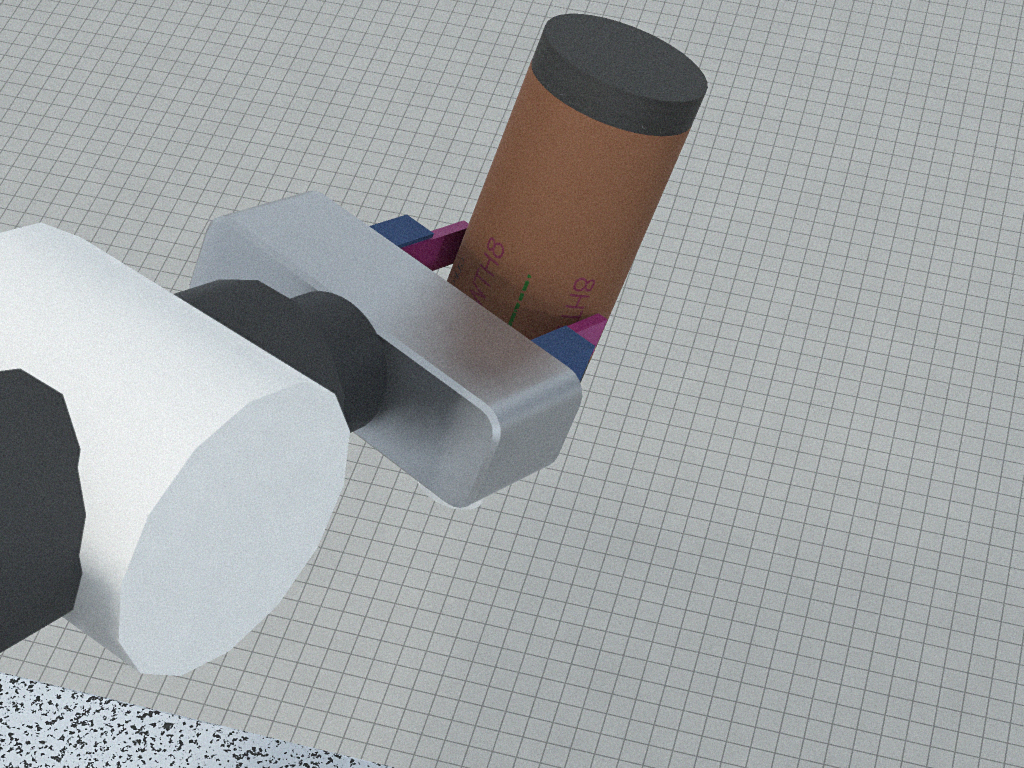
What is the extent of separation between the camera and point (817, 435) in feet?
7.816

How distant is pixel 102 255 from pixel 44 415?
0.086 m

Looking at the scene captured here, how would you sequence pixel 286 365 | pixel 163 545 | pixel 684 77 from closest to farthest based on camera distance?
1. pixel 163 545
2. pixel 286 365
3. pixel 684 77

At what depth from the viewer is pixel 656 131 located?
0.829m

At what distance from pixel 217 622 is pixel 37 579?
79 mm

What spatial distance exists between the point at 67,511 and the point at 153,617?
46mm

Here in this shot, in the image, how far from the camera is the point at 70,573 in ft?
2.129

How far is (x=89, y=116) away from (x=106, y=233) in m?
0.211

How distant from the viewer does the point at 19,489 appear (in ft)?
2.076

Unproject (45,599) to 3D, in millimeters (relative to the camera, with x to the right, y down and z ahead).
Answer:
(-135, 63, 645)

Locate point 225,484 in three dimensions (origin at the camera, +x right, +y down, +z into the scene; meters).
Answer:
(-0.086, 0.030, 0.664)

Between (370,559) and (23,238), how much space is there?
1580mm

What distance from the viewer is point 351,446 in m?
2.369

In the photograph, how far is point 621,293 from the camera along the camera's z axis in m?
2.524

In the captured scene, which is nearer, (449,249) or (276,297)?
(276,297)

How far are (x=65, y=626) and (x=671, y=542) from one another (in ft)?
2.027

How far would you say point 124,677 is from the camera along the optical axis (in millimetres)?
2169

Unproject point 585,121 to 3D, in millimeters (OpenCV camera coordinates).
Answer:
(27, -97, 824)

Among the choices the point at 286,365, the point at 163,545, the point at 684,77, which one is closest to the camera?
the point at 163,545

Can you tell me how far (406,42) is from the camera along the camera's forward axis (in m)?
2.821

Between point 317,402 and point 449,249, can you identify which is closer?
point 317,402

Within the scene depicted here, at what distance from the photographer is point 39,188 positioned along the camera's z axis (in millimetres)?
2637
